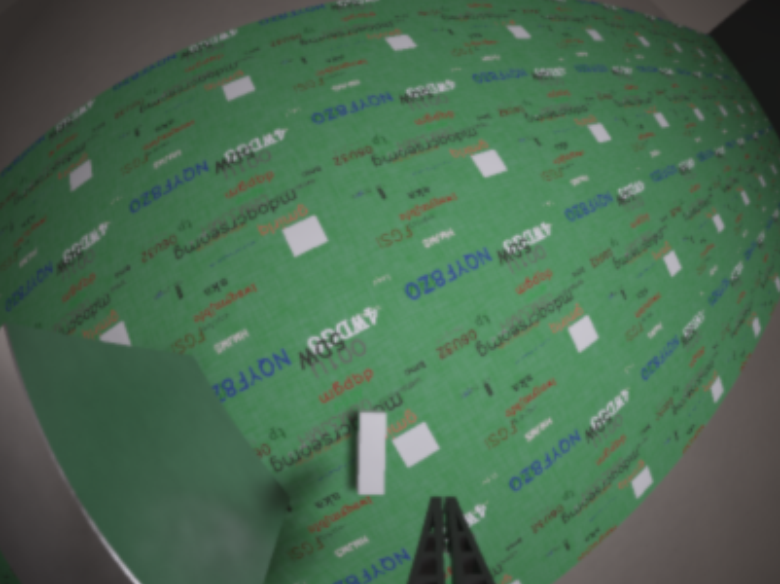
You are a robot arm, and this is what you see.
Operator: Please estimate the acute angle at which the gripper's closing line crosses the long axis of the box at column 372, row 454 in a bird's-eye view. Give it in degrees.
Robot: 89 deg.
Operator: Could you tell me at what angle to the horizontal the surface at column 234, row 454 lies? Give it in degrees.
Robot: 90 deg.
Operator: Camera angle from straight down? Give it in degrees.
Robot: 15 deg.
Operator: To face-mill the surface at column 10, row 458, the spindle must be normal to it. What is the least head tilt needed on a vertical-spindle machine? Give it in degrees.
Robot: 0 deg.
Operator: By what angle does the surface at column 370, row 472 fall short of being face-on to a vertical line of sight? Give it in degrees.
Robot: 1 deg.
